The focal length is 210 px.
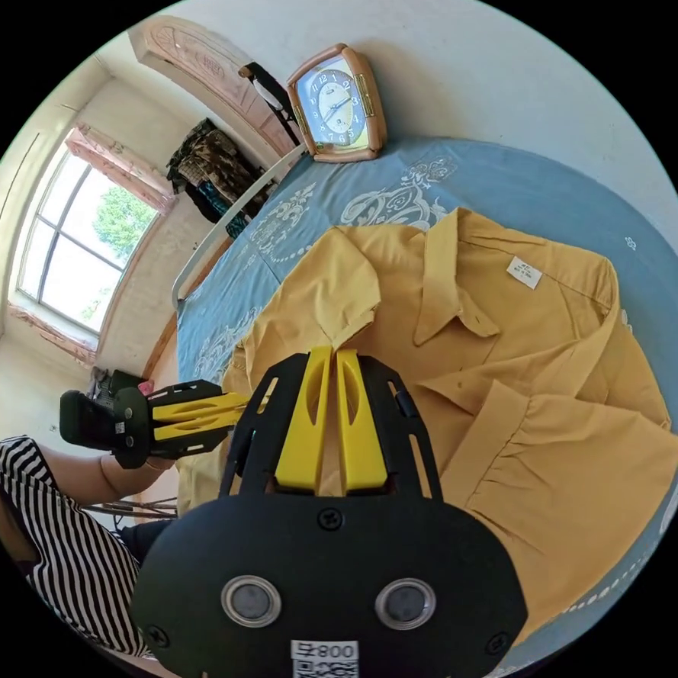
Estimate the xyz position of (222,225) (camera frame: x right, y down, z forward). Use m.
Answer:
(-0.437, -0.440, 0.680)

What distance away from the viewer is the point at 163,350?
283.0 cm

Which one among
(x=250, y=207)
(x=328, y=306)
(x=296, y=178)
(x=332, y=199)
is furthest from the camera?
(x=250, y=207)

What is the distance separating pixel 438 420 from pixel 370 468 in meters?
0.15

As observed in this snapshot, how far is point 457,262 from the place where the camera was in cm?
22.3

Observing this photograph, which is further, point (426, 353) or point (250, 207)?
point (250, 207)

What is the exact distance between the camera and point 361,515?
42 millimetres

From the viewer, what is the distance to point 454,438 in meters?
0.17

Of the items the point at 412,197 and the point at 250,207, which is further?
the point at 250,207

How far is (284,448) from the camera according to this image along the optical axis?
0.06 metres

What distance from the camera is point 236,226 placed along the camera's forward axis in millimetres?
2001

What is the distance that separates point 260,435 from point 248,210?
2158 millimetres

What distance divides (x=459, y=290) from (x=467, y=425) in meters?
0.13

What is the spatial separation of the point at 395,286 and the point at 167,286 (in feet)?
11.02

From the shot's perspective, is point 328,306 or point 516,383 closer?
point 516,383

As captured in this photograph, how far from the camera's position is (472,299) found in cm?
20.6

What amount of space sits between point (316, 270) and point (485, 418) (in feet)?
1.05

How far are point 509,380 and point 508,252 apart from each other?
0.486 ft

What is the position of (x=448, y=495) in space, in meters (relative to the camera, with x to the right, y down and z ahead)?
(0.098, 0.134, 0.140)

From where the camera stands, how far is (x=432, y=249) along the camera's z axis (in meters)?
0.23

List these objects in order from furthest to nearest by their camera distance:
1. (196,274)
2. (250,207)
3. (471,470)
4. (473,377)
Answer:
1. (196,274)
2. (250,207)
3. (473,377)
4. (471,470)

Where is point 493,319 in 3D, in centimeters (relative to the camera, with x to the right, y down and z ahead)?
(16.1, -2.2, 19.0)

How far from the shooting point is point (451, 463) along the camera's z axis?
151mm
